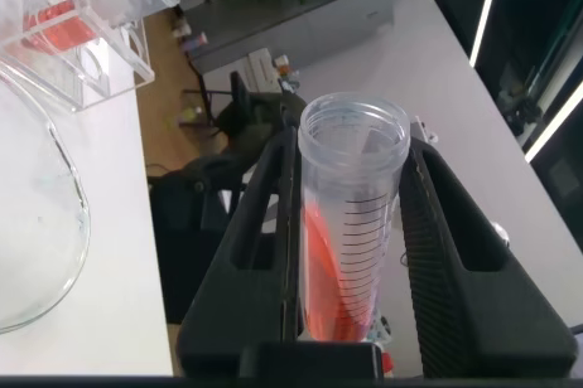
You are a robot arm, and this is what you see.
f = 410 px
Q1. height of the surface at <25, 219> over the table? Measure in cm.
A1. 0.0 centimetres

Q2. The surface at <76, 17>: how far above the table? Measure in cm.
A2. 5.6 centimetres

